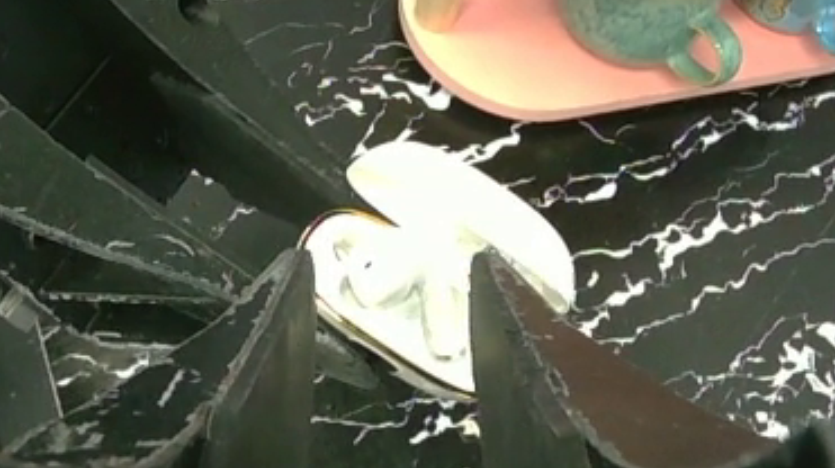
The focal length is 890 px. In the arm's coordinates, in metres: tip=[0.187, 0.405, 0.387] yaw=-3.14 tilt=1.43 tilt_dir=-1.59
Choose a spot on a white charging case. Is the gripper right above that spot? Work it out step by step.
White charging case: pixel (419, 185)
Spot straight below the gripper: (365, 329)
Gap right in the picture: about 0.009 m
Gap up in the picture: about 0.026 m
Picture right, in the arm's axes = (cos(yaw), sin(yaw)) = (cos(-3.14), sin(-3.14)) = (-1.000, -0.002)
Picture up, in the arm's axes = (-sin(yaw), cos(yaw)) = (0.002, -1.000)
Move = gap right * picture right + gap up * picture up = 0.009 * (-1.000, -0.002) + 0.026 * (0.002, -1.000) = (-0.009, -0.026) m
Target = tip + move = (0.187, 0.405) + (-0.009, -0.026) = (0.178, 0.379) m
Distance to move = sqrt((-0.009)^2 + (-0.026)^2) = 0.028 m
Lined up (within 0.02 m)? 0.028 >= 0.02, so no
